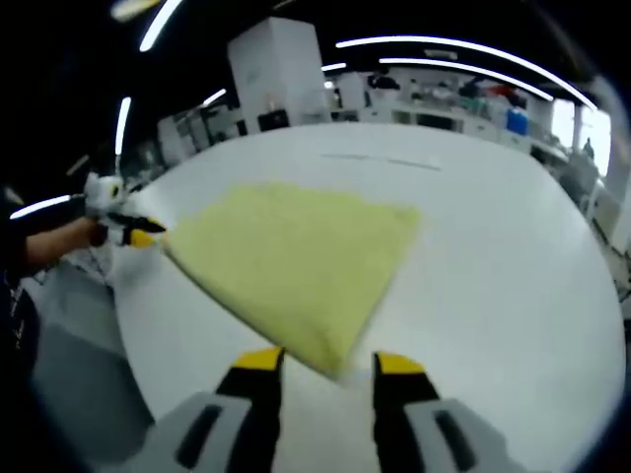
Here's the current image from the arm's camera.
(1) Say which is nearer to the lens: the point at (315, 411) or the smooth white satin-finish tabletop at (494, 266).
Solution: Going with the point at (315, 411).
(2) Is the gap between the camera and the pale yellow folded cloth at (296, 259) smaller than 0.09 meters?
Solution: No.
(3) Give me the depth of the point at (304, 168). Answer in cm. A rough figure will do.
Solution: Close to 44 centimeters.
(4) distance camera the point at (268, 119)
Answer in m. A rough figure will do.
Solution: Maybe 2.28 meters.
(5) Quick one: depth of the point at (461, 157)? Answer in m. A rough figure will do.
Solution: Its depth is about 0.41 meters.
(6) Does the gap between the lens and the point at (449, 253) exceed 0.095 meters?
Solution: Yes.
